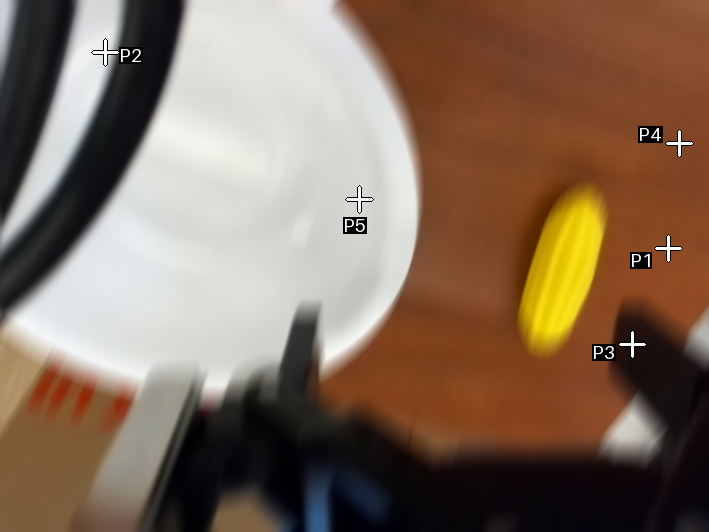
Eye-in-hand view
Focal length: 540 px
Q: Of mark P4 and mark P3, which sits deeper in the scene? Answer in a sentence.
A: Out of mark P4 and mark P3, the one further from the camera is mark P4.
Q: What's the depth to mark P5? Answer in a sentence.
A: From where the picture was taken, mark P5 is about 24.8 cm away.
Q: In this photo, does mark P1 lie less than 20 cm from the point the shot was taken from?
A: No.
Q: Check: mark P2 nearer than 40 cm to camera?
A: Yes.
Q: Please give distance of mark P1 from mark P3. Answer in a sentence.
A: The distance from mark P1 to mark P3 is 16.2 cm.
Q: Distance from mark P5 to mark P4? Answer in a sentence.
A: A straight line from mark P4 to mark P5 would be 15.4 cm long.
